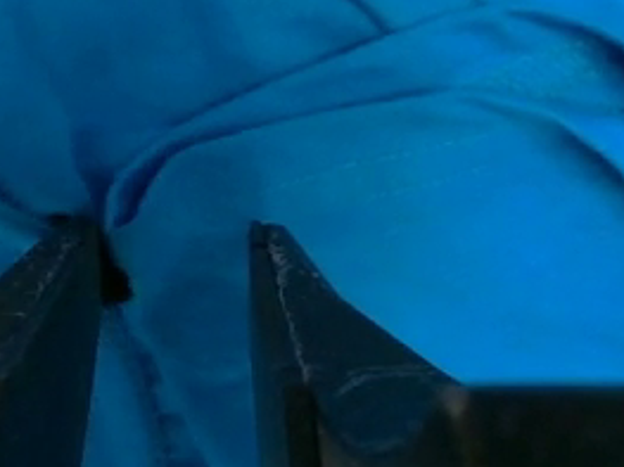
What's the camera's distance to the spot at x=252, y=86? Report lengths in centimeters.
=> 14.8 cm
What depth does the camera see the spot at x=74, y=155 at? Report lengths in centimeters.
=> 14.4 cm
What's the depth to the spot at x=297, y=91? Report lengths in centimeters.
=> 14.6 cm
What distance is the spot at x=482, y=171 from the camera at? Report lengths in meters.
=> 0.160 m
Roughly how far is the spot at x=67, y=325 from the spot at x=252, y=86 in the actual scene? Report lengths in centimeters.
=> 5.1 cm
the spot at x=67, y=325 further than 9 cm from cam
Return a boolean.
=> true
